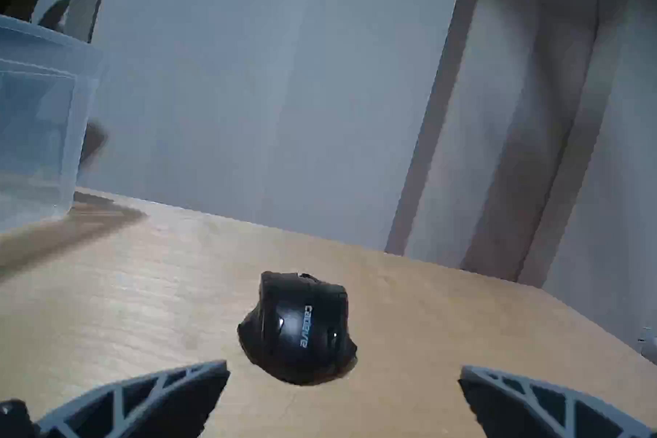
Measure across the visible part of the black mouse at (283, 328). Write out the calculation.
Physical span ≈ 7.0 cm
Endpoints: (237, 326), (348, 331)
Apparent span = √((348 - 237)² + (331 - 326)²) = 111 px
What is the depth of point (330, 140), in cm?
125.0
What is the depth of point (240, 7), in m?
1.217
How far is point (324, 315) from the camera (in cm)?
20.7
